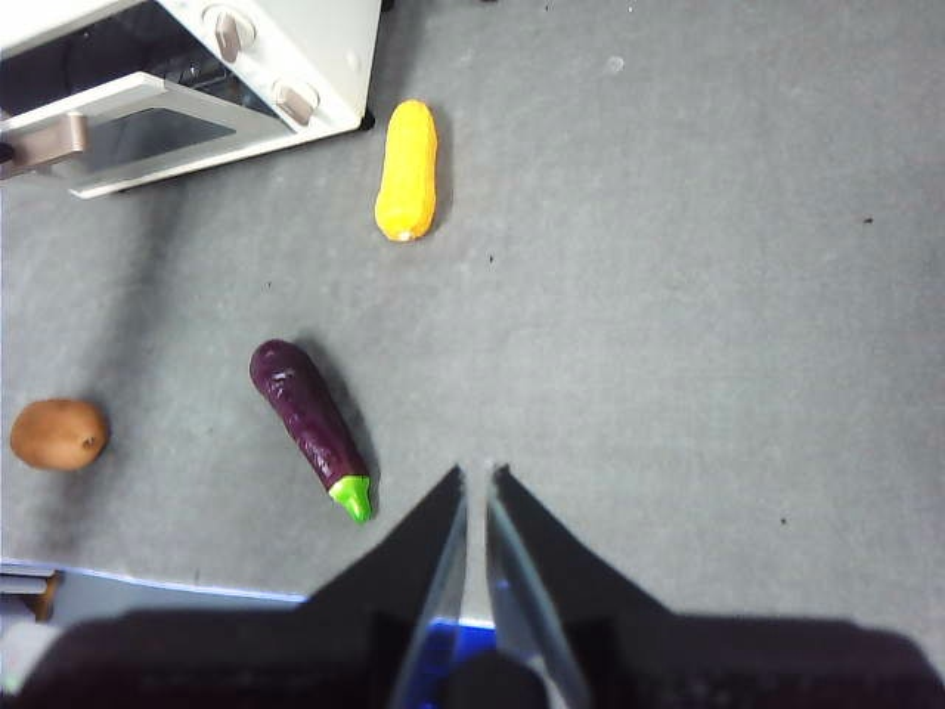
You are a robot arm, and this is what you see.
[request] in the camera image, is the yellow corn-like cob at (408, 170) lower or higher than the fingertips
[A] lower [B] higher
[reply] B
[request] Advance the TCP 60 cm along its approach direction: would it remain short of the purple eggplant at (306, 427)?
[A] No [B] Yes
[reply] A
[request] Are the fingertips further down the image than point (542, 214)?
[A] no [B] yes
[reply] B
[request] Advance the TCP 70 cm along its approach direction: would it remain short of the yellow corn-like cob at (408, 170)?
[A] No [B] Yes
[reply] A
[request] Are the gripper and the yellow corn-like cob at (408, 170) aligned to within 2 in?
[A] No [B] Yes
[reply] A
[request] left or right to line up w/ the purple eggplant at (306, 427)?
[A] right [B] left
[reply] B
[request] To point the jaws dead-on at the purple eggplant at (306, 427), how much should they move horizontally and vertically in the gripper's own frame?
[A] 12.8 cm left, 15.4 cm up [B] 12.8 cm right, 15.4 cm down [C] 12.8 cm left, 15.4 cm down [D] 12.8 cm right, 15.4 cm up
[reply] C
